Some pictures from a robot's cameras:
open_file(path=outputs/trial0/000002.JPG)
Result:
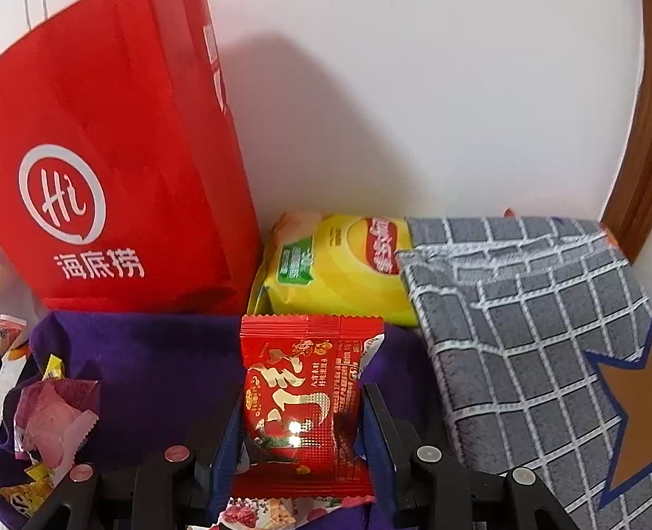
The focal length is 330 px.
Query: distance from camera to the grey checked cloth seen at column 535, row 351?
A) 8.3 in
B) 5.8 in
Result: A)
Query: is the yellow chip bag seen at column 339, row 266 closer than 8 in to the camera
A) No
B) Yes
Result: A)
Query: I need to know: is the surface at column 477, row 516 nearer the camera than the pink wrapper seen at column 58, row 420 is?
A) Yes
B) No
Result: A)
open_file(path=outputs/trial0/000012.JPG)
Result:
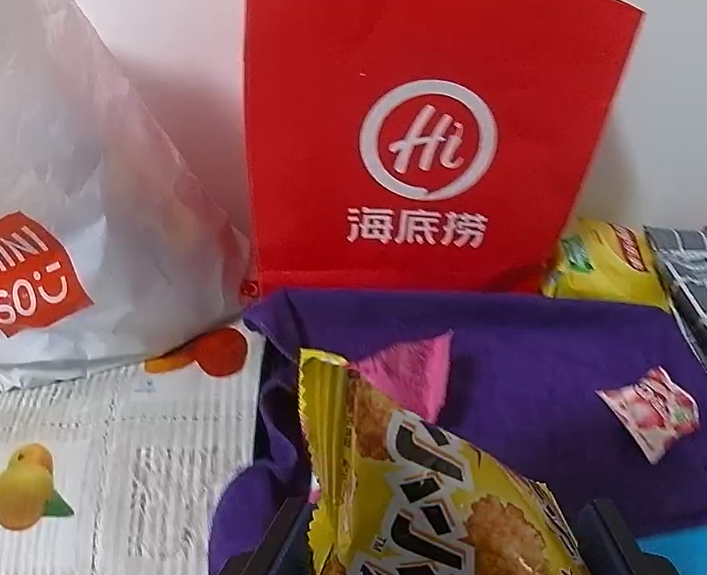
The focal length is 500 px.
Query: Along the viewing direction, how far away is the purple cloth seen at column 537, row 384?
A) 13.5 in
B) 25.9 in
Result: A)
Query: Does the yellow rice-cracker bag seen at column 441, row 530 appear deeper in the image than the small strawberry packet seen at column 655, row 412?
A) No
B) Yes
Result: A)
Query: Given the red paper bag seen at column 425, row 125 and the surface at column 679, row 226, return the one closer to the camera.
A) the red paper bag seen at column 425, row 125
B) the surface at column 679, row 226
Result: A)
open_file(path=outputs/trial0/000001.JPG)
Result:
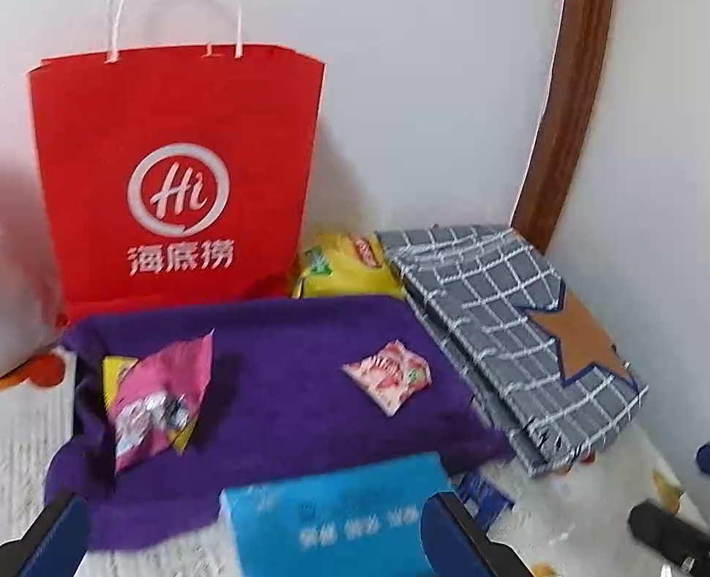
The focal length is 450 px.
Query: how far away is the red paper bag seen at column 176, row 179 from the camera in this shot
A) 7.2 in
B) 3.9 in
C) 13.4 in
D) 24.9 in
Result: C)
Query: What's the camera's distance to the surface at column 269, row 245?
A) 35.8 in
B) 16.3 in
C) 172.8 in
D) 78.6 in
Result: B)
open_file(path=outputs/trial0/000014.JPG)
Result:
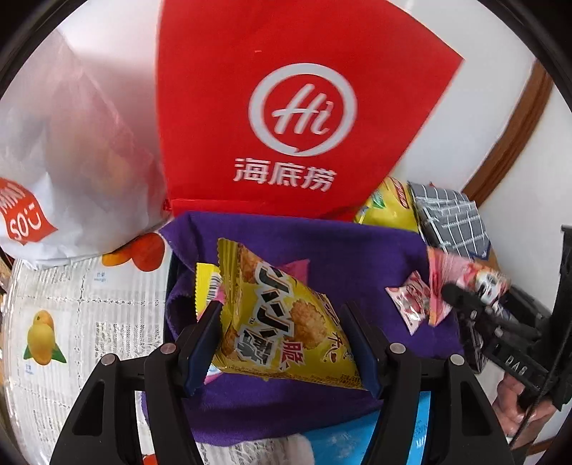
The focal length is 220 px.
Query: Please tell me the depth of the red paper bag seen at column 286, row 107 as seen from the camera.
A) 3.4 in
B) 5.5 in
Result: B)
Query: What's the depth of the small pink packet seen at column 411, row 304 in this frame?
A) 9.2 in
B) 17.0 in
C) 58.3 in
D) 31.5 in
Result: A)
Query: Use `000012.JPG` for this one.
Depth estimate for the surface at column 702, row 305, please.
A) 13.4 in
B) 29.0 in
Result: A)
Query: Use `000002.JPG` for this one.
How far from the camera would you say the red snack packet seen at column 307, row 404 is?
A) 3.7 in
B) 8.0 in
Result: A)
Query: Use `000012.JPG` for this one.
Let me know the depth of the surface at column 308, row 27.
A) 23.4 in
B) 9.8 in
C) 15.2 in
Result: B)
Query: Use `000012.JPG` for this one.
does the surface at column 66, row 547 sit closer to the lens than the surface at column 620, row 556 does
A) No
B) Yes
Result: A)
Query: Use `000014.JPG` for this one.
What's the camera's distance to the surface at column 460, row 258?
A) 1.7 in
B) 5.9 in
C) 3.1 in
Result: B)
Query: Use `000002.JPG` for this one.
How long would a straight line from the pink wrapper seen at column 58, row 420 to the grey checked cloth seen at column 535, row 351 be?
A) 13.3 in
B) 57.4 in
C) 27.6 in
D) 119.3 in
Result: A)
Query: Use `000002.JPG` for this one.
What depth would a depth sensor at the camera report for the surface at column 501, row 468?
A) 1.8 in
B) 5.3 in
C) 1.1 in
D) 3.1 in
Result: B)
